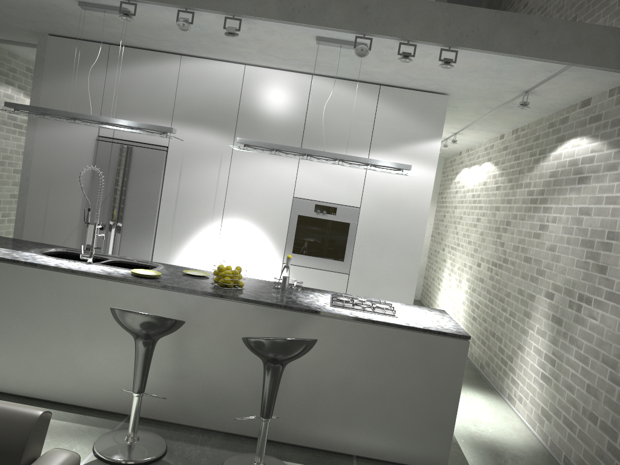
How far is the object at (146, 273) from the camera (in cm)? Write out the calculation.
Edges: (131, 272), (161, 273)
True size: about 22.1 cm
Size in pixels = sqrt((161 - 131)^2 + (273 - 272)^2) = 30 px
Focal length: about 540 px
Depth = focal length * true size / size in pixels = 540 * 22.1 / 30 = 397.8 cm
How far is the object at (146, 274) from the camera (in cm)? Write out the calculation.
Edges: (131, 273), (161, 274)
True size: about 21.8 cm
Size in pixels = sqrt((161 - 131)^2 + (274 - 273)^2) = 30 px
Depth = focal length * true size / size in pixels = 540 * 21.8 / 30 = 392.4 cm
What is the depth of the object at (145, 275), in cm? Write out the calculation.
Edges: (131, 273), (159, 277)
True size: about 21.0 cm
Size in pixels = sqrt((159 - 131)^2 + (277 - 273)^2) = 28 px
Depth = focal length * true size / size in pixels = 540 * 21.0 / 28 = 405.0 cm
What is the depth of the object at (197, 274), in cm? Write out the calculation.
Edges: (182, 271), (209, 275)
True size: about 21.9 cm
Size in pixels = sqrt((209 - 182)^2 + (275 - 271)^2) = 27 px
Depth = focal length * true size / size in pixels = 540 * 21.9 / 27 = 438.0 cm
